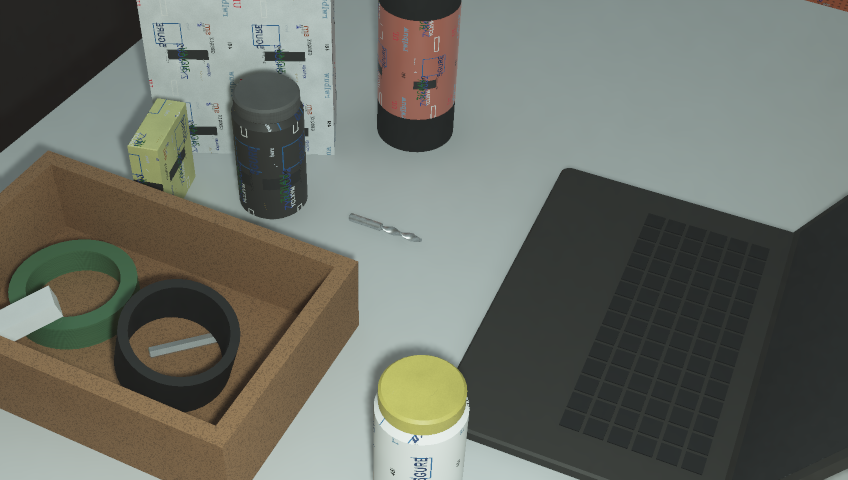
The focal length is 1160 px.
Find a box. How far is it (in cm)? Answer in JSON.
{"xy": [163, 149], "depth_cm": 99.9}
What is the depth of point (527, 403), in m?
0.899
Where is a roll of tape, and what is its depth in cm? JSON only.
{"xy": [73, 261], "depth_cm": 98.8}
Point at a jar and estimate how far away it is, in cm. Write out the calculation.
Pixel: (420, 421)
Edge pixels: (374, 417), (468, 417)
Size in pixels = 468 − 374 = 94 px
Real size ≈ 6.2 cm
Distance from the camera = focal length × real size ÷ size in pixels = 1160 × 6.2 ÷ 94 = 76.5 cm
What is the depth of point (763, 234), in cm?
104.7
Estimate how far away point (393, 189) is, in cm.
109.2
